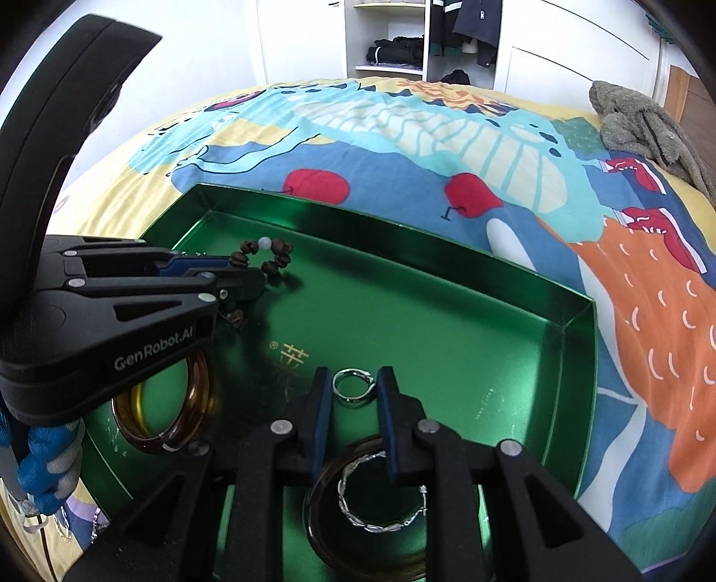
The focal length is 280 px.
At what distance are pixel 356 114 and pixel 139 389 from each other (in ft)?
1.369

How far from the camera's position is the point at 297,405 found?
0.088 metres

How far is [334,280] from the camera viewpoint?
0.164 meters

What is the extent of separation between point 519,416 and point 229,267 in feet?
0.577

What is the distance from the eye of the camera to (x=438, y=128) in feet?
0.981

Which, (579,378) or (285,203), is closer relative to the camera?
(579,378)

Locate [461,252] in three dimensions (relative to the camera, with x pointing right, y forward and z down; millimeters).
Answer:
(58, 139, -26)

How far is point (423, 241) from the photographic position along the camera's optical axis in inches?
5.77

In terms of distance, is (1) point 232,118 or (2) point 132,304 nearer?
(2) point 132,304

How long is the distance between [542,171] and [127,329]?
385mm

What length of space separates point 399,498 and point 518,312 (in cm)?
12.1

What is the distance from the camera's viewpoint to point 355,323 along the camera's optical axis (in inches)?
5.84

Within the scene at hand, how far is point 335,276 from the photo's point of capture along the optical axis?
166 millimetres

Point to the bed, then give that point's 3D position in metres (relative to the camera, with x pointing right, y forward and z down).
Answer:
(403, 134), at (0.057, 0.275, -0.194)

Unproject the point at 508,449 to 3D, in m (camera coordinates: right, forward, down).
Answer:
(0.045, 0.062, 0.043)

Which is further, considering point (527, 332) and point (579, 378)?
point (527, 332)

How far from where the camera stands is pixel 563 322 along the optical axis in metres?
0.131

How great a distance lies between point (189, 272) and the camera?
11.1 cm
